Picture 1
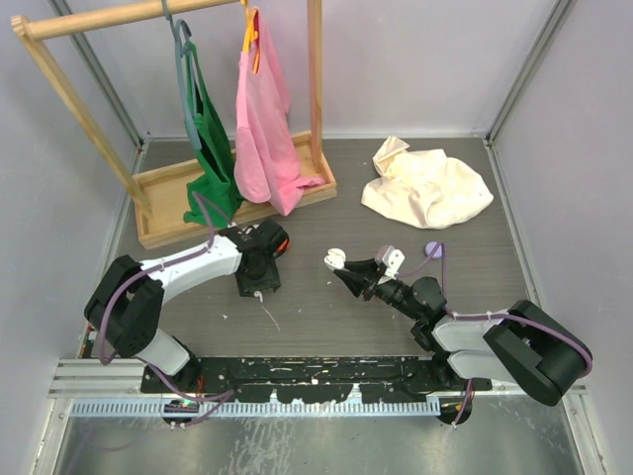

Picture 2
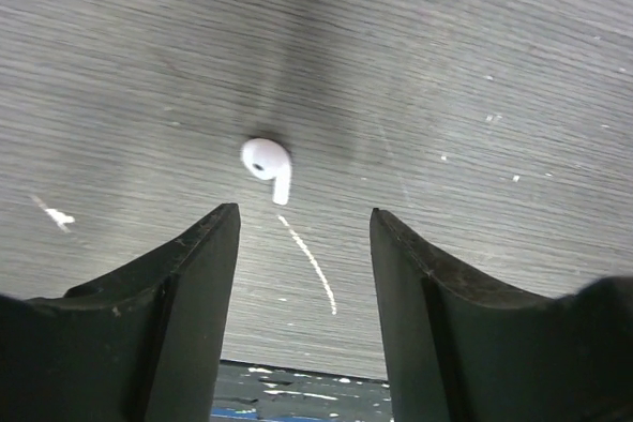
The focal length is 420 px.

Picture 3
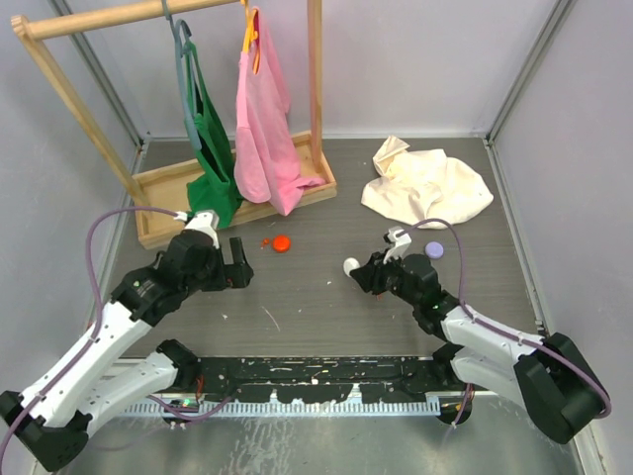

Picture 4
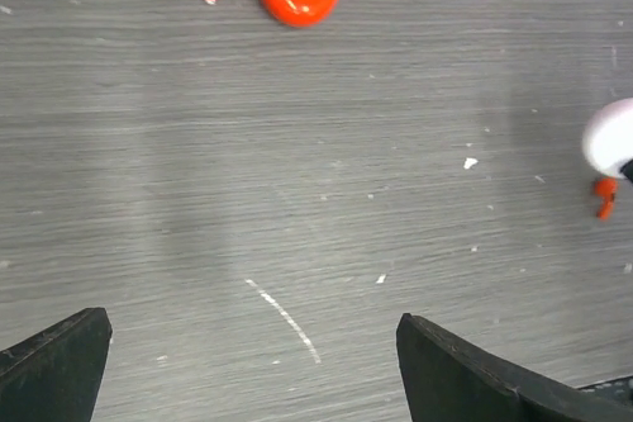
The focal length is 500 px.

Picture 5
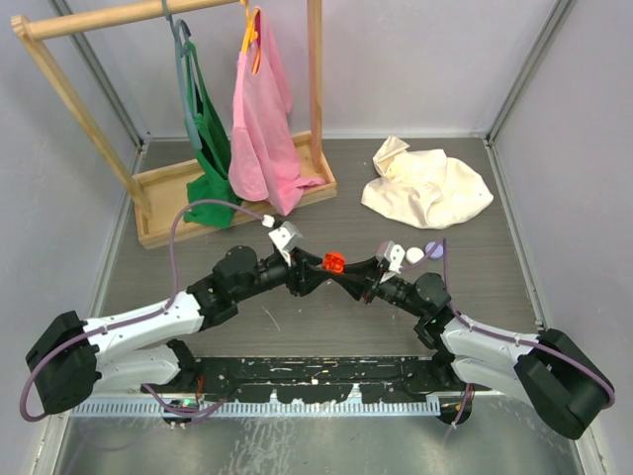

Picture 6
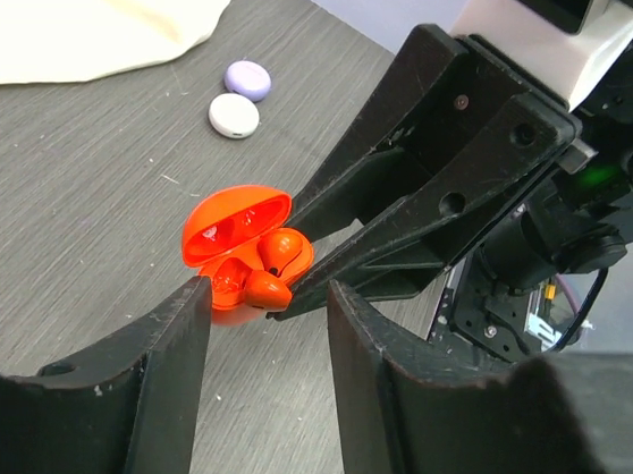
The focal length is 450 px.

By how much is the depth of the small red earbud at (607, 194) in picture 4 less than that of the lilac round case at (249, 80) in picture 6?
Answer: 72 mm
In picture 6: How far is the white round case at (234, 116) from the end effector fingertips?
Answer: approximately 309 mm
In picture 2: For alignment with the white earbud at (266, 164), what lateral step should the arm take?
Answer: left: 14 mm
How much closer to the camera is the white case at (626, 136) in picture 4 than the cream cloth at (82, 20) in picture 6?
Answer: 122 mm
